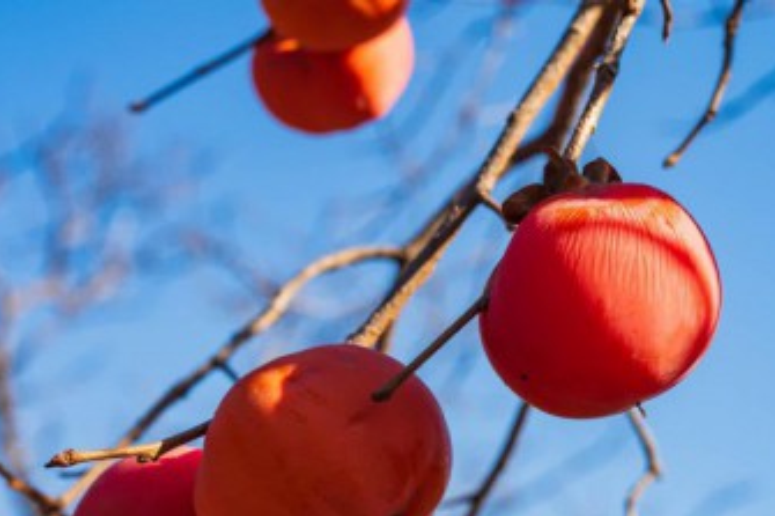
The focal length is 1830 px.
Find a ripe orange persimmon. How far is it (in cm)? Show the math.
Pixel: (600, 301)
Edge pixels: (507, 385), (690, 218)
Span in pixels = sqrt((690 - 507)^2 + (385 - 218)^2) = 248 px
Real span: about 6.3 cm
Distance from the camera = focal length * real span / span in pixels = 1830 * 6.3 / 248 = 46.5 cm
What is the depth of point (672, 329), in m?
0.47
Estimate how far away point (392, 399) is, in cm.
46.5
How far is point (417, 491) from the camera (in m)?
0.47
